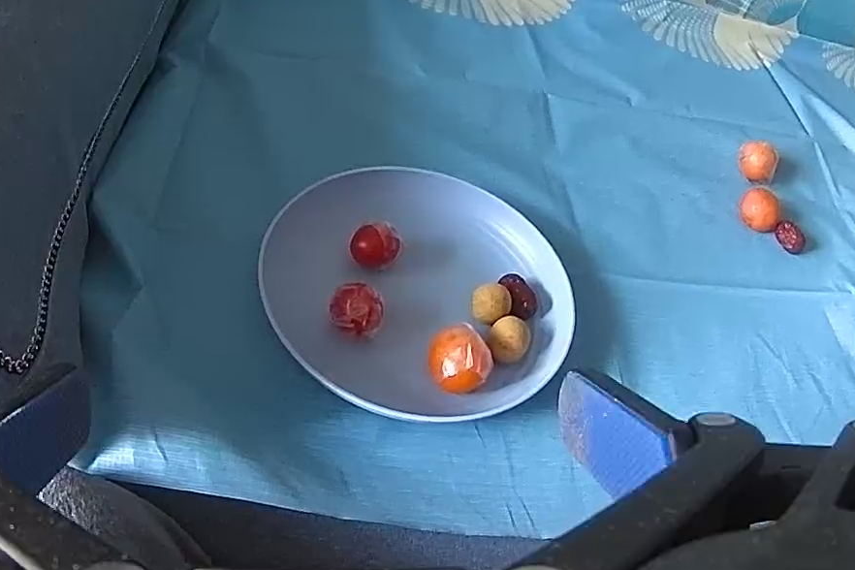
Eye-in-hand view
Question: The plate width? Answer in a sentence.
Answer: To fit around the plate, the fingers should spread 8 in.

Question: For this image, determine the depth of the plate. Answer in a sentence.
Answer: From the viewpoint of this photo, the plate is 19 in away.

